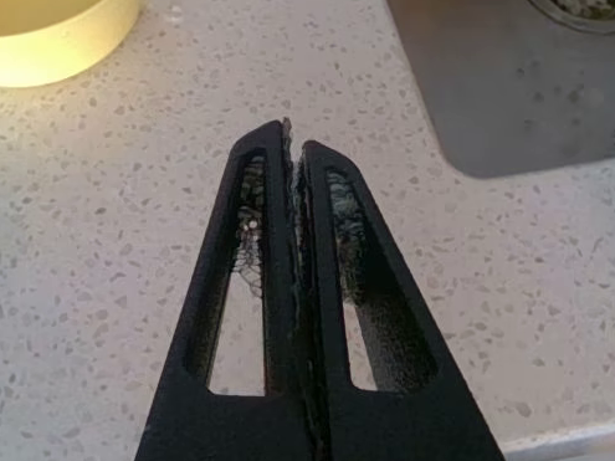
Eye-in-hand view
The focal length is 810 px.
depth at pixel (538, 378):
11 inches
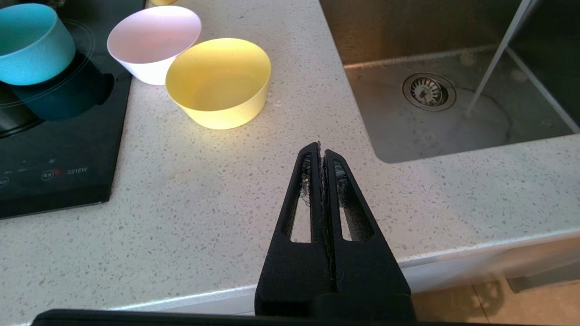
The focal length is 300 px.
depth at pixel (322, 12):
19 inches
